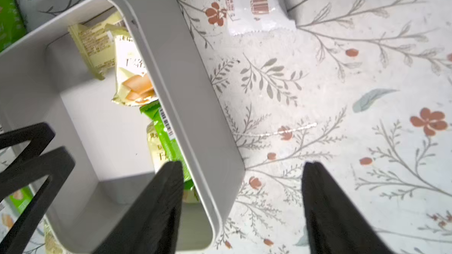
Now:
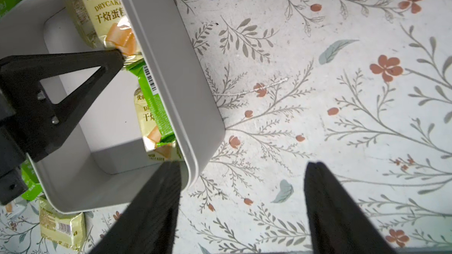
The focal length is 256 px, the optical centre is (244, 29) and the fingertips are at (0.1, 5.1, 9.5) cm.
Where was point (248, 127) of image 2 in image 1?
[271, 170]
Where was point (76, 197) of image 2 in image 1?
[85, 232]
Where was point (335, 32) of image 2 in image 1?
[372, 80]
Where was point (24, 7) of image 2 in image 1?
[28, 41]
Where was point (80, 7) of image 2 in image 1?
[87, 38]
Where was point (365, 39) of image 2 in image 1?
[406, 89]
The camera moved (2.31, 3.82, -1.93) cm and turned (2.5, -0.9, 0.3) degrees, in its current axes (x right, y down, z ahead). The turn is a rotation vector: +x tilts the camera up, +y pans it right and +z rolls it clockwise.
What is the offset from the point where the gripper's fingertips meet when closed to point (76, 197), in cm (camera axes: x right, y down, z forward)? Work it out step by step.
Match in image 1: (85, 232)
Lens distortion: small
Corrected for the turn = (85, 232) rotated by (-2.5, 0.9, -0.3) degrees = (86, 250)
Parallax in y = 250 − 197 = 53 px
Pixels from centre = 250 − 29 = 221 px
Depth = (focal length × move down − pixels from centre × move ahead) / parallax = (256 × 3.82 − 221 × (-1.93)) / 53 = (977.92 − (-426.53)) / 53 = 1404.45 / 53 = 26.5 cm
Right of the camera ≈ -17.5 cm
Down from the camera ≈ 16.3 cm
Offset = (right, down, depth) − fingertips = (-17.5, 16.3, 26.5) − (0.1, 5.1, 9.5) = (-17.6, 11.2, 17.0) cm
Between the fingers? no
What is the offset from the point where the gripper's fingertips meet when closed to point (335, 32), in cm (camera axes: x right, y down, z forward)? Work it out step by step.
Match in image 1: (372, 80)
Lens distortion: small
Corrected for the turn = (372, 80) rotated by (-2.5, 0.9, -0.3) degrees = (379, 91)
Parallax in y = 91 − 32 = 59 px
Pixels from centre = 91 − 29 = 62 px
Depth = (focal length × move down − pixels from centre × move ahead) / parallax = (256 × 3.82 − 62 × (-1.93)) / 59 = (977.92 − (-119.66)) / 59 = 1097.58 / 59 = 18.6 cm
Right of the camera = (x − centre x) × depth / focal length = (335 − 244) × 18.6 / 256 = 6.6 cm
Down from the camera = (y − centre y) × depth / focal length = (32 − 29) × 18.6 / 256 = 0.2 cm
Offset = (right, down, depth) − fingertips = (6.6, 0.2, 18.6) − (0.1, 5.1, 9.5) = (6.5, -4.9, 9.1) cm
Between the fingers? no
